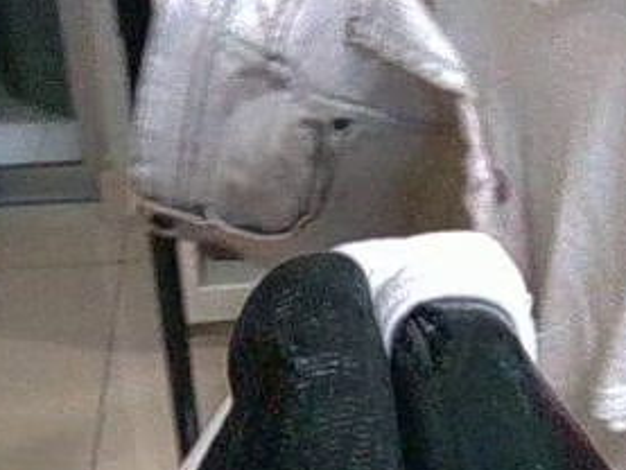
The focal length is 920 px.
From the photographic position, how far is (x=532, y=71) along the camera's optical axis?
1.671 feet

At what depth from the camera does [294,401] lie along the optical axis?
0.220 ft

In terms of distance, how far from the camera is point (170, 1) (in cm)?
44.1

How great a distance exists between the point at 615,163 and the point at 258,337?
40.3 cm

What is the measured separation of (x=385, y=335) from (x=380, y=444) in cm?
1.7

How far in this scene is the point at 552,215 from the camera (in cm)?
51.8

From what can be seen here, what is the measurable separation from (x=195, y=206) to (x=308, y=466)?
0.46 meters

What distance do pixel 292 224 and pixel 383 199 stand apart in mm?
58

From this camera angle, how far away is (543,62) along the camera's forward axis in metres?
0.50

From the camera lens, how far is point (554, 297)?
498mm

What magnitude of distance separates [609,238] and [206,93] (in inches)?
8.46

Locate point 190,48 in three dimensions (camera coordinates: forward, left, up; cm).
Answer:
(44.5, 5.9, 9.0)

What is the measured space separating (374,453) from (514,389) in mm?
14

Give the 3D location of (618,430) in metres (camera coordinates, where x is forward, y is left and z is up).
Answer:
(0.461, -0.153, -0.098)

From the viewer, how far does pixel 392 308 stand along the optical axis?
8.4cm

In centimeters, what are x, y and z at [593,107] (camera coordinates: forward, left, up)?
(45.7, -13.9, 6.3)

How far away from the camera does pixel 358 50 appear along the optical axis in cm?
39.9

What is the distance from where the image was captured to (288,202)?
48.4 cm
